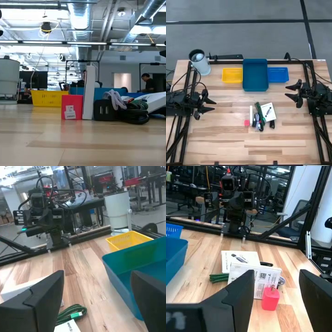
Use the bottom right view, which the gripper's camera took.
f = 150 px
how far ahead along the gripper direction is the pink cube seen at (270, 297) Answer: 16.9 centimeters
